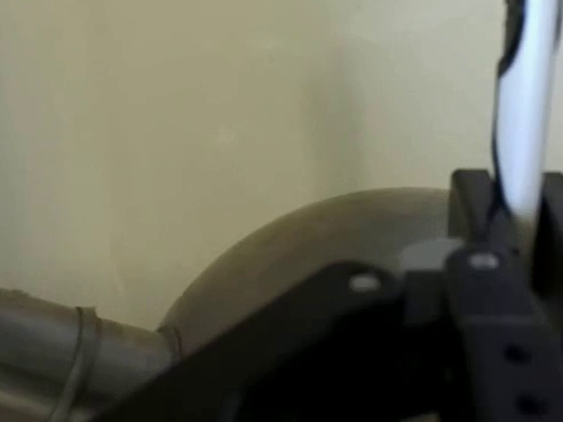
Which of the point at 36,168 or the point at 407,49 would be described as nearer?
the point at 407,49

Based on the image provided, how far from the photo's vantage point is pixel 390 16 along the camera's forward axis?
0.337 meters

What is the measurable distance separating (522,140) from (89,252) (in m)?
0.250

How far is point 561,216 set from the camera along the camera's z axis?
14.4cm

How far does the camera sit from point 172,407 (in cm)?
9.8

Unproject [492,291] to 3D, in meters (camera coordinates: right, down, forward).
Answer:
(0.030, 0.011, 0.118)

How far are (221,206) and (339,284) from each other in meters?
0.231

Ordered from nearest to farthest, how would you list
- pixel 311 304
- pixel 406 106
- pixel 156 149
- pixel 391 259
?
pixel 311 304, pixel 391 259, pixel 406 106, pixel 156 149

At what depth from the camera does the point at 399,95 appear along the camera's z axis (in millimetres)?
334

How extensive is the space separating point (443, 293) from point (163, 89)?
0.843 feet

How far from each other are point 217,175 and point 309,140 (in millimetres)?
41

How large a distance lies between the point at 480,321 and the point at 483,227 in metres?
0.039

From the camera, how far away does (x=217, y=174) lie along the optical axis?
1.149 feet

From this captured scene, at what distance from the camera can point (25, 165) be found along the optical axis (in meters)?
0.362

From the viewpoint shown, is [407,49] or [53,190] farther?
[53,190]

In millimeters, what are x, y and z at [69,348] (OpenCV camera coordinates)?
(-53, 34, 223)

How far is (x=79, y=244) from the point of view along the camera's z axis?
36.2 cm

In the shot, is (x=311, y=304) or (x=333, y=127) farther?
(x=333, y=127)

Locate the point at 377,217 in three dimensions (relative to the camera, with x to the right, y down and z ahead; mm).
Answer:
(28, 2, 246)

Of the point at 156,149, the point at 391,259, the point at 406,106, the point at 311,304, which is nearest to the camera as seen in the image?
the point at 311,304

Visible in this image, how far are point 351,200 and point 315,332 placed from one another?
15.2cm

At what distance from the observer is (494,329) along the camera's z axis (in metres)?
0.102

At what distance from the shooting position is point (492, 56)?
0.326 m
